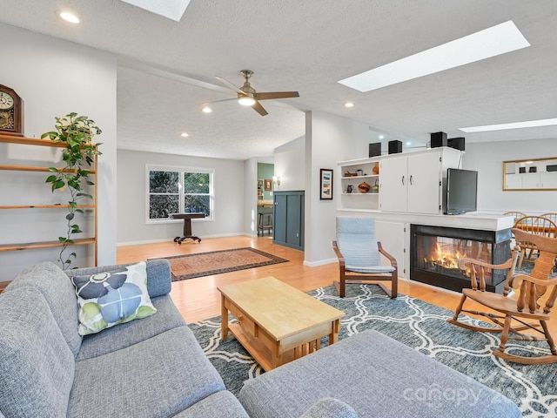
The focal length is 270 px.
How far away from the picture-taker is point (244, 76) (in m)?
3.26

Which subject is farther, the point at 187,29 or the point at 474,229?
the point at 474,229

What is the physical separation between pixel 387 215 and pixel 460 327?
6.67 feet

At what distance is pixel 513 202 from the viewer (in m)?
6.12

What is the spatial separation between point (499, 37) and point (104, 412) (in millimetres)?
4041

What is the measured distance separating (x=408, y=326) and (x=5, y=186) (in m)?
3.84

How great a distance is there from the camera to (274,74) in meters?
3.27

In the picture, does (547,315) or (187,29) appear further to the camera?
(187,29)

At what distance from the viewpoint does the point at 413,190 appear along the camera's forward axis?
13.0ft

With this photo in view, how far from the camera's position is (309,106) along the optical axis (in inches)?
177

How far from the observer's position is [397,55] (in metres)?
2.84

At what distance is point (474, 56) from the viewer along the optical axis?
285 cm

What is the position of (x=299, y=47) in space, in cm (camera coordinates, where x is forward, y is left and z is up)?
(268, -21, 159)

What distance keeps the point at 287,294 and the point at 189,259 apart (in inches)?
141

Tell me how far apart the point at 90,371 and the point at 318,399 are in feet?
3.41

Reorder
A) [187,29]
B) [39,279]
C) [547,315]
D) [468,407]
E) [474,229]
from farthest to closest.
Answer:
1. [474,229]
2. [187,29]
3. [547,315]
4. [39,279]
5. [468,407]

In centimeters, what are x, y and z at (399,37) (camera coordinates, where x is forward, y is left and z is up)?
(252, -112, 158)

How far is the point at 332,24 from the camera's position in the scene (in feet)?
7.63

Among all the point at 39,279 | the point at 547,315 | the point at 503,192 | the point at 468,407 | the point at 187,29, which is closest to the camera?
the point at 468,407

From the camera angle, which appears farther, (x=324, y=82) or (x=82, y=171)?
(x=324, y=82)

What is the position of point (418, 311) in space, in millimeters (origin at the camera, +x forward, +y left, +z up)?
(2914, -1493, -1093)

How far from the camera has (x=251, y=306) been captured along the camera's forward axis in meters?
2.01

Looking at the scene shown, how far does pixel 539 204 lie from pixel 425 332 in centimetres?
553
